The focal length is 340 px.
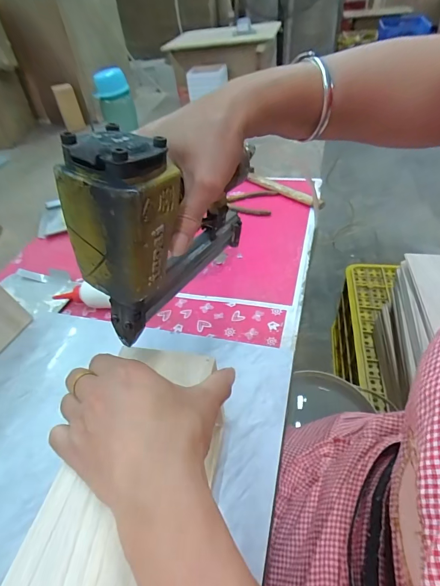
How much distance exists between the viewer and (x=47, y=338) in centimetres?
49.3

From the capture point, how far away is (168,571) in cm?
15.4

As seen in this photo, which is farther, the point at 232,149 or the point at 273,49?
the point at 273,49

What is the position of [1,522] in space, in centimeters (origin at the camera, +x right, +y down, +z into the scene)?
(-21.3, 22.3, 33.4)

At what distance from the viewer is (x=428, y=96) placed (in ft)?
0.96

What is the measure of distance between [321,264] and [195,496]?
1498mm

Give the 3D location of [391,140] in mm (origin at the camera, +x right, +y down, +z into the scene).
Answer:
(157, -140, 314)

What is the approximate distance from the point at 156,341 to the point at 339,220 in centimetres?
150.8

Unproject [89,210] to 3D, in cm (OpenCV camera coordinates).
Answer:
(-7.6, -4.8, 20.0)

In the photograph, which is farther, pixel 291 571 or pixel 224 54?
pixel 224 54

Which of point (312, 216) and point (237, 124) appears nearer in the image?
point (237, 124)

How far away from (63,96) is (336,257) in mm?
1271

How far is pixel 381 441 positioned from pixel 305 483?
0.09m

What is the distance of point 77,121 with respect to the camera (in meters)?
1.22

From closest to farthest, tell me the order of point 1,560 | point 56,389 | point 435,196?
point 1,560
point 56,389
point 435,196

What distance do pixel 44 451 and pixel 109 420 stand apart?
0.22 metres

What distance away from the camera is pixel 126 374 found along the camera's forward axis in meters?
0.24

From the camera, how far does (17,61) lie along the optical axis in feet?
3.56

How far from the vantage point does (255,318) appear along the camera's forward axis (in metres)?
0.50

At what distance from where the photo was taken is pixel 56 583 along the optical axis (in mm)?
194

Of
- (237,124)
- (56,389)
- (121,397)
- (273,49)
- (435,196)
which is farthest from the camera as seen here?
(435,196)

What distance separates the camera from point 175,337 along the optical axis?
0.48 metres

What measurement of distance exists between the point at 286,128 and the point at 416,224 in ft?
5.84
